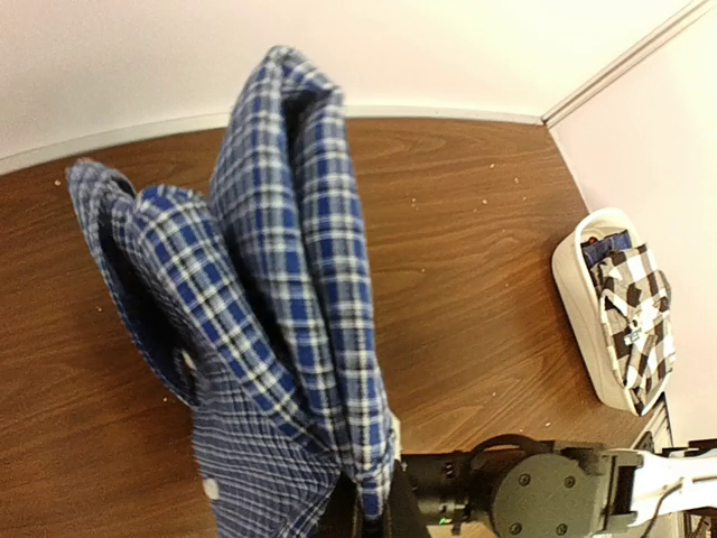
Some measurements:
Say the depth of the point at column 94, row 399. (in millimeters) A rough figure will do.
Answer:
281 mm
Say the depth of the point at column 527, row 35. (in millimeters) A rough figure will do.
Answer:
472 mm
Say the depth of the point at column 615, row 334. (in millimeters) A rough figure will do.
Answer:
488 mm
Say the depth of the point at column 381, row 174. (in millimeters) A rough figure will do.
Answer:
494 mm
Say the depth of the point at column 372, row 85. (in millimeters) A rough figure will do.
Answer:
499 mm
